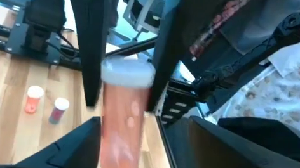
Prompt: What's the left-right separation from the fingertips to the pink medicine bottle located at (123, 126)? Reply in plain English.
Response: The horizontal offset in the image from the tool tip to the pink medicine bottle located at (123, 126) is 1.2 cm left.

